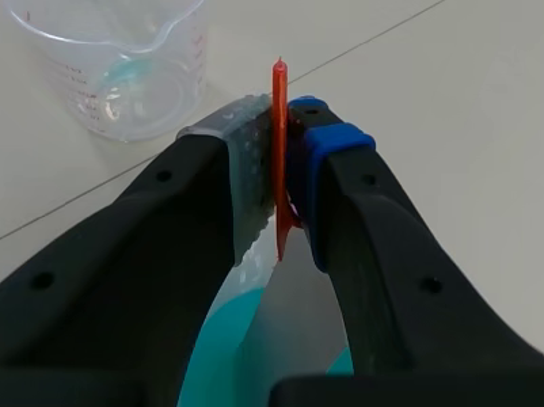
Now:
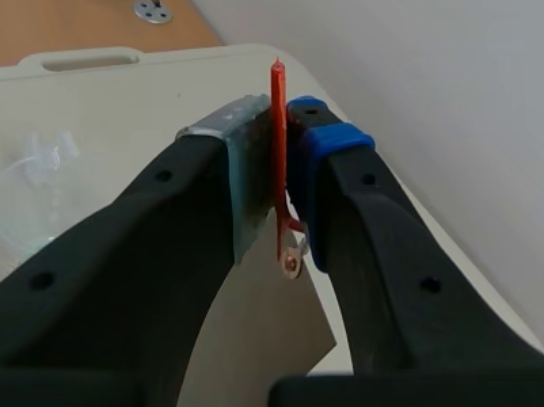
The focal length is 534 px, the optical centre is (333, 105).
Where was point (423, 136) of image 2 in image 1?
out of view
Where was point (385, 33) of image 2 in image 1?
out of view
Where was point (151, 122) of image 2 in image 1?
out of view
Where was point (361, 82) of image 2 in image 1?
out of view
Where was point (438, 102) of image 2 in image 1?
out of view
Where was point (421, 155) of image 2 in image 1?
out of view
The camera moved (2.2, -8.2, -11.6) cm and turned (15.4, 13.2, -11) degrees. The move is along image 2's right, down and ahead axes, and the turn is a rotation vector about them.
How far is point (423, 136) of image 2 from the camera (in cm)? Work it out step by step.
Same point in image 1: out of view, so can't triangulate
Estimated depth ≈ 78.0 cm
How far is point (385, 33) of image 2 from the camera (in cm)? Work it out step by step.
Same point in image 1: out of view, so can't triangulate
Estimated depth ≈ 79.5 cm
